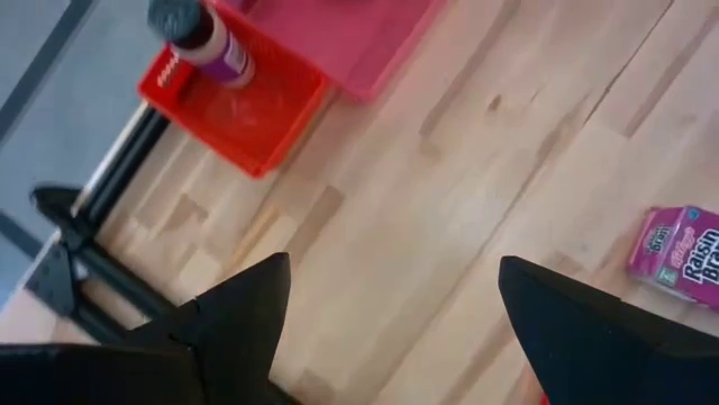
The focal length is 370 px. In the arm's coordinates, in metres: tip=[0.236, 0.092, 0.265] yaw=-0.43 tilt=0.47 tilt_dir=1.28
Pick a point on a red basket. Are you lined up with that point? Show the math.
Red basket: at (248, 119)
Going straight down, the gripper lands at: (392, 254)
Error right in the picture ≈ -0.150 m
Error up in the picture ≈ 0.143 m
Picture right, in the arm's axes = (cos(yaw), sin(yaw)) = (cos(-0.43), sin(-0.43)) = (0.909, -0.417)
Picture up, in the arm's axes = (-sin(yaw), cos(yaw)) = (0.417, 0.909)
Move = error right × picture right + error up × picture up = -0.150 × (0.909, -0.417) + 0.143 × (0.417, 0.909) = (-0.077, 0.193) m
New position = tip + move = (0.236, 0.092) + (-0.077, 0.193) = (0.159, 0.285) m
Distance to move = √((-0.077)² + 0.193²) = 0.208 m
Lined up (within 0.02 m)? 0.208 ≥ 0.02, so no
